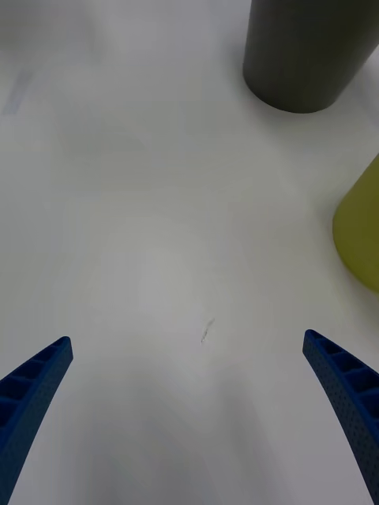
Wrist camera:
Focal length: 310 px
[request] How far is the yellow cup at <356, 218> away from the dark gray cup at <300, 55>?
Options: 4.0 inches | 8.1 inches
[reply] 8.1 inches
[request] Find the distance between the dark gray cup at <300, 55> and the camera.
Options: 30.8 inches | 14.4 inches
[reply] 14.4 inches
